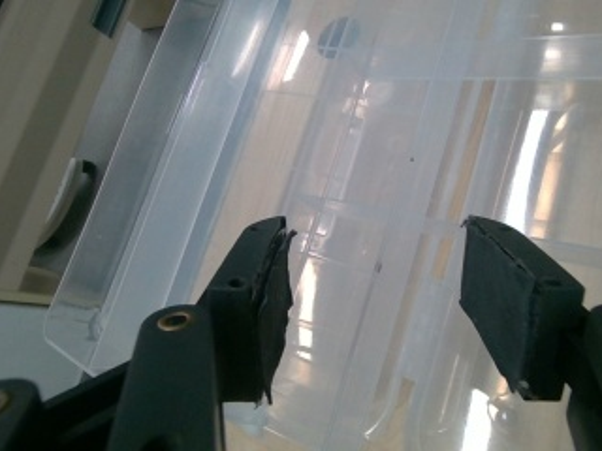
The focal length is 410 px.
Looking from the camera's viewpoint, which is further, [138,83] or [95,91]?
[138,83]

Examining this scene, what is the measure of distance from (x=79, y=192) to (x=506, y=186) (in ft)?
5.707

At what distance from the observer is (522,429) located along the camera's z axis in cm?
23.9

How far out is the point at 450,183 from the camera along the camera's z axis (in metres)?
0.307

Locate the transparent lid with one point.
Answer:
(217,139)

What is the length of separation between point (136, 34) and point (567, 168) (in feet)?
6.392

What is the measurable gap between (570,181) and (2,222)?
126.3 centimetres

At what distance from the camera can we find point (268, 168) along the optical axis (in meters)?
0.414

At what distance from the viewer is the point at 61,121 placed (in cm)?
116.7

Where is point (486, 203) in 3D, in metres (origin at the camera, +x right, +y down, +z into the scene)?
(0.136, -0.016, 0.289)

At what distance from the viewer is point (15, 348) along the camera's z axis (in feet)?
3.759

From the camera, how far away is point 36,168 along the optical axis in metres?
1.139

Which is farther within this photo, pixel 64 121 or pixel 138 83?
pixel 138 83

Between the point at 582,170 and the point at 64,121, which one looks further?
the point at 64,121

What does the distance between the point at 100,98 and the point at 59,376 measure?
1151 mm

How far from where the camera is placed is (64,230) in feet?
5.476

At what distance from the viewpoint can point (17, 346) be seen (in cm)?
115.1

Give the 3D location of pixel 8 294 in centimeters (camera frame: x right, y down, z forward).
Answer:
(-76.4, 18.0, 112.8)
